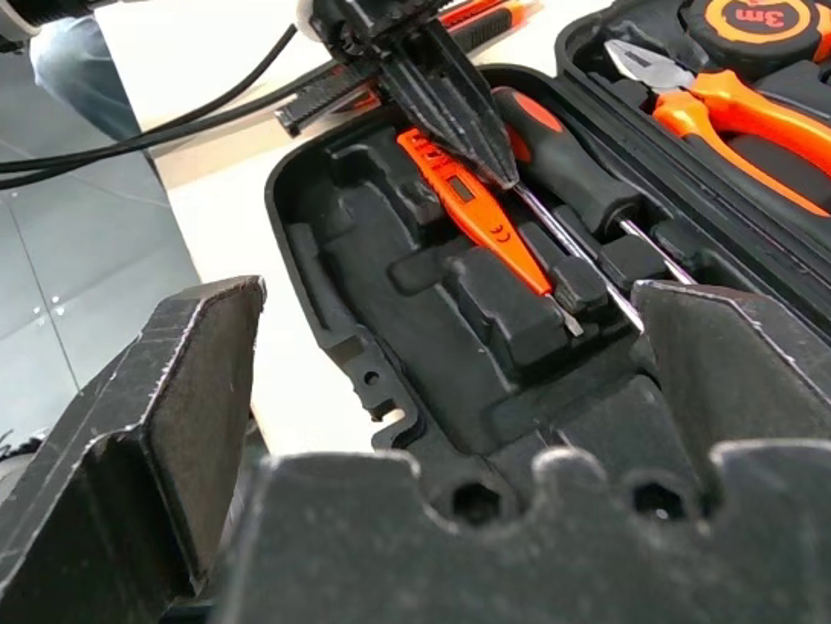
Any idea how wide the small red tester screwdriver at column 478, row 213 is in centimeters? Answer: 1.8
